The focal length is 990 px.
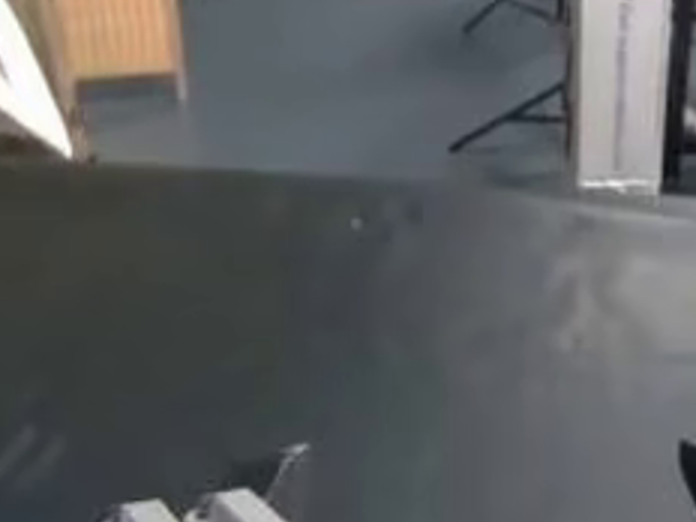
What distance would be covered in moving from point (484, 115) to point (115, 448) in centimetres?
238.2

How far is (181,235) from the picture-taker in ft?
1.879

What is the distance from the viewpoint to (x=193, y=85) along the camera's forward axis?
3.044 metres

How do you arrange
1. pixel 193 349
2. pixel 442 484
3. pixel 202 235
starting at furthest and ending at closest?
pixel 202 235 > pixel 193 349 > pixel 442 484

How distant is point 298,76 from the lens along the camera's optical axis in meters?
3.047

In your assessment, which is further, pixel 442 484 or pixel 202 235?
pixel 202 235

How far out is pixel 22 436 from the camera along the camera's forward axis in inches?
17.22

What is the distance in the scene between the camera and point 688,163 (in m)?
2.379

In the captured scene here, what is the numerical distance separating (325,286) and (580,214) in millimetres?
158

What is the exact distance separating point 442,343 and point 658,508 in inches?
5.37

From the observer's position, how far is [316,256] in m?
0.543

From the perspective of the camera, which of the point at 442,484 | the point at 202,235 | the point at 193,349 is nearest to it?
the point at 442,484

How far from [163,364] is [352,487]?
12.4 cm

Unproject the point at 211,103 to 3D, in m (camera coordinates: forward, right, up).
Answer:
(2.890, -0.384, 0.455)

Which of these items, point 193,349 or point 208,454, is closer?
point 208,454

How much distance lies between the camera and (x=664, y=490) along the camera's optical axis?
375mm

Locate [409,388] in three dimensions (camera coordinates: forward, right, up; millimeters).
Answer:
(443, 29, -57)

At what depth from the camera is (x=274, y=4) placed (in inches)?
146.29

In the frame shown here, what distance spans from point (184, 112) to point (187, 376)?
2470 mm

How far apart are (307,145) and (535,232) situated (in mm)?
2085

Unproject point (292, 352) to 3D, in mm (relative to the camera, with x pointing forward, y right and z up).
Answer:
(472, -25, -43)

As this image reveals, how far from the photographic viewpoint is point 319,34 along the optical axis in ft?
11.083

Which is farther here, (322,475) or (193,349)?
(193,349)
